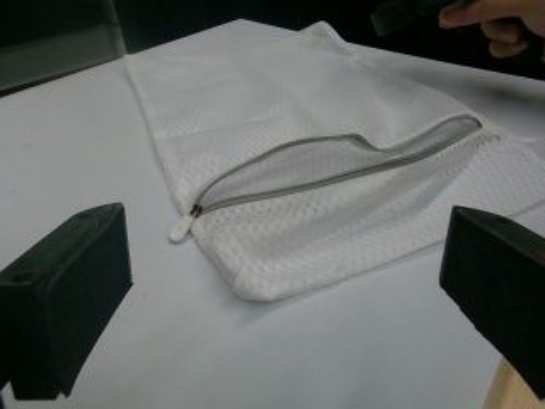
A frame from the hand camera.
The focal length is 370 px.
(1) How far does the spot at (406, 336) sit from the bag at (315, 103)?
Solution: Around 25.4 cm, point to point.
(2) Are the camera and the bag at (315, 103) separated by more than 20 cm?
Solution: yes
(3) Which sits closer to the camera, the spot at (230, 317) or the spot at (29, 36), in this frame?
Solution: The spot at (230, 317) sits closer.
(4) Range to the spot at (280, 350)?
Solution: Estimated at 18.3 cm.
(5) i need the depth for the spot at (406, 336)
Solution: It's about 19.0 cm away.
